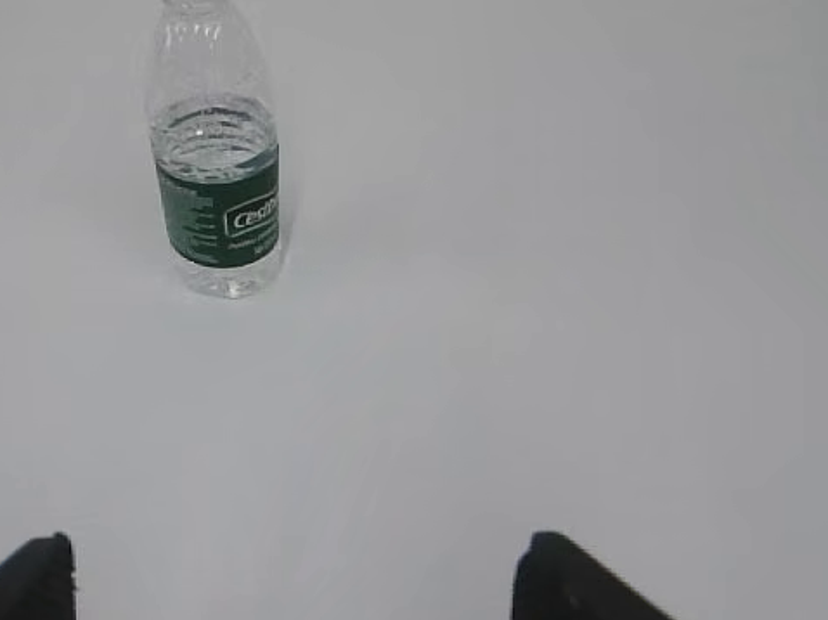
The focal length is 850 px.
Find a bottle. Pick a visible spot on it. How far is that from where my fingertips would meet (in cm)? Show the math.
Where the fingertips would meet: at (288, 563), depth ≈ 12.1 cm
Bottle: at (215, 156), depth ≈ 38.9 cm
Forward = object depth - fingertip depth = 38.9 - 12.1 = 26.8 cm
Right of the fingertips ≈ -3.6 cm
Down from the fingertips ≈ -13.0 cm
Straight-line distance = sqrt(forward^2 + right^2 + down^2) = sqrt(26.8^2 + (-3.6)^2 + (-13.0)^2) = 30.0 cm
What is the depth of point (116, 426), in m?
0.407
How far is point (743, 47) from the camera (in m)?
0.591
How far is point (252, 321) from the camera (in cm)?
44.8
